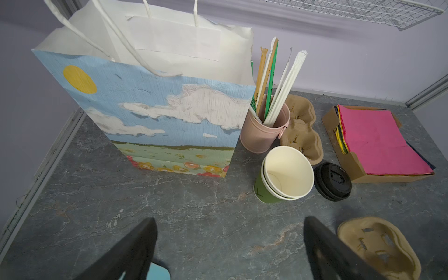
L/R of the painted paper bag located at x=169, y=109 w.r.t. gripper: left
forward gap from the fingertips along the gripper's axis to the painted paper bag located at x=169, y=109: 12.1 cm
